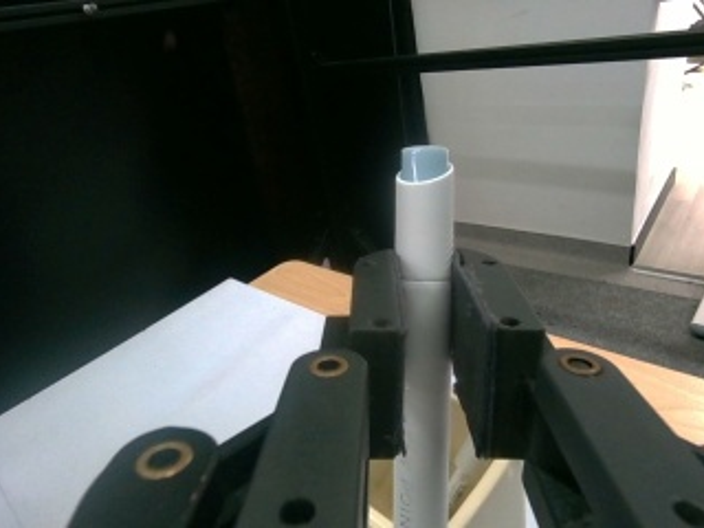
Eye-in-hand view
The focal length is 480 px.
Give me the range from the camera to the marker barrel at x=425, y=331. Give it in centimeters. Approximately 9.5 centimeters.
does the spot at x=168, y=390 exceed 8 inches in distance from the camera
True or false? True.
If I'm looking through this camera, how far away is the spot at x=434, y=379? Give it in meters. Approximately 0.097 meters.
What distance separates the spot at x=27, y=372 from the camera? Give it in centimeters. Approximately 106.4 centimeters.
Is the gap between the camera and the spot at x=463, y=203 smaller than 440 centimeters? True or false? True.
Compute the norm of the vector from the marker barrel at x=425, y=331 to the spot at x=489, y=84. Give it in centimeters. Approximately 167.3 centimeters.
